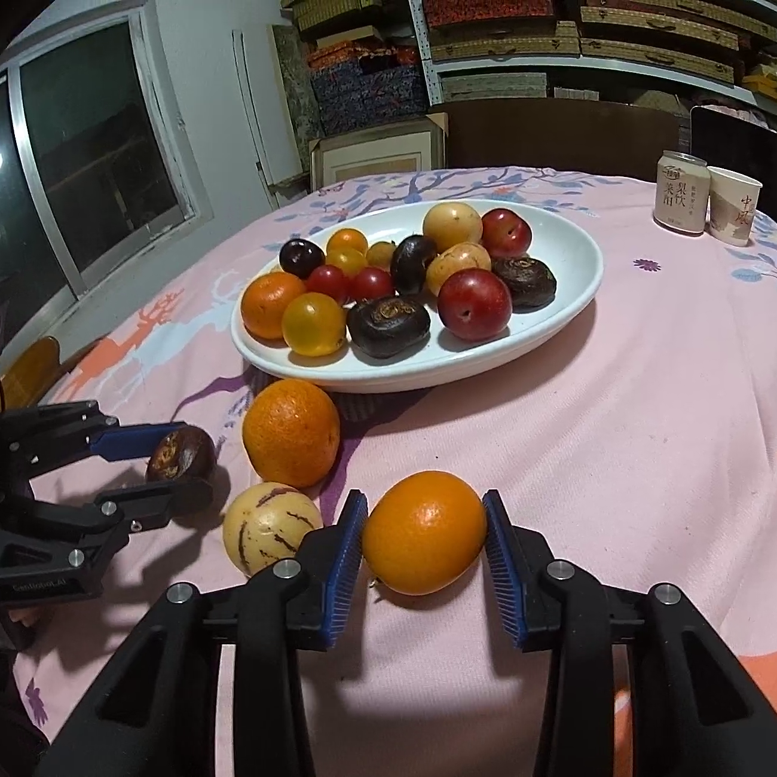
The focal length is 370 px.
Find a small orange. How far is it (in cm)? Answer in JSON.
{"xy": [423, 531], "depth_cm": 9.8}
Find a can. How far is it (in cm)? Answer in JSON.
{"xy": [682, 191], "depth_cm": 27.0}
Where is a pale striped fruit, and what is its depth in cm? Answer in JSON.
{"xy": [271, 526], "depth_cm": 11.7}
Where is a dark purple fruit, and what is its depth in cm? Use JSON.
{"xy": [181, 453], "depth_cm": 13.9}
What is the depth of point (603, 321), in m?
0.21
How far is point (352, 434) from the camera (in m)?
0.18
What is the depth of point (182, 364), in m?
0.26
